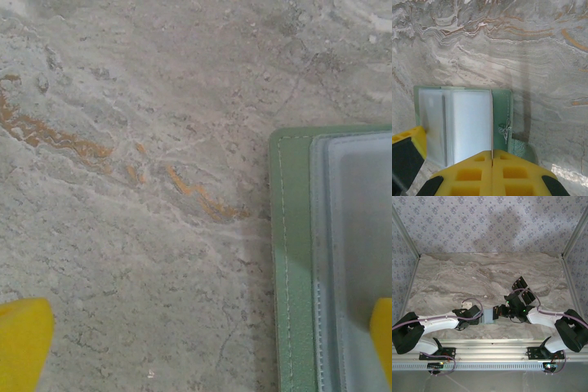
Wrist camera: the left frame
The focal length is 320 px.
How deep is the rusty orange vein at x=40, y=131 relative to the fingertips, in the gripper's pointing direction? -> Approx. 0.05 m
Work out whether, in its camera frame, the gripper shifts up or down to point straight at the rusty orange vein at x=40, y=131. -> Up
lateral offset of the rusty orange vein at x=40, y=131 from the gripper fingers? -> 0.07 m to the left
